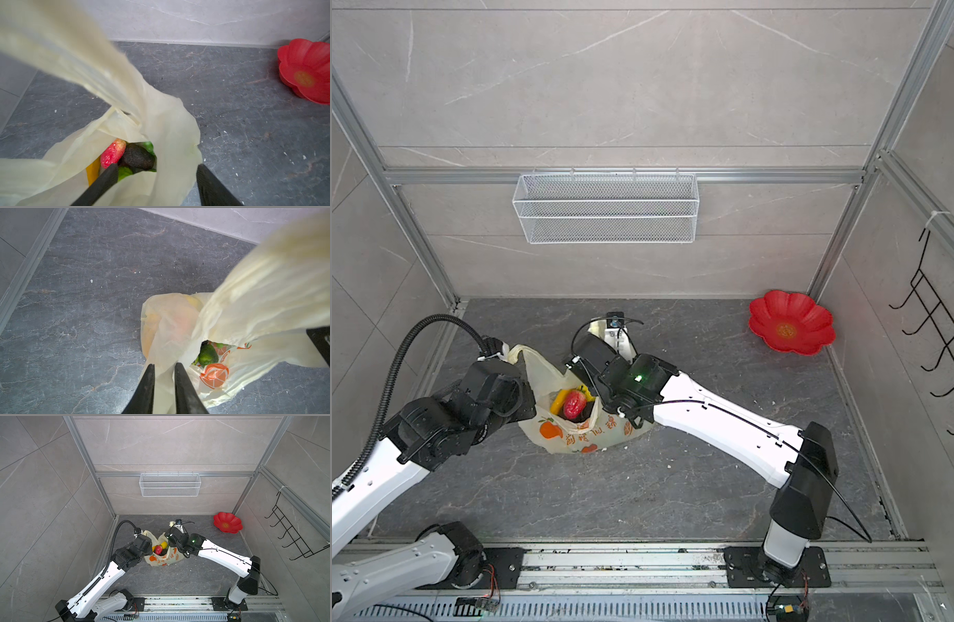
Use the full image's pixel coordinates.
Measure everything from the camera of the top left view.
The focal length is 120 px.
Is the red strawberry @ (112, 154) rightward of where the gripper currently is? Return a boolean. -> False
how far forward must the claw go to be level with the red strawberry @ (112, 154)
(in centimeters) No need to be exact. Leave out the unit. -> 13
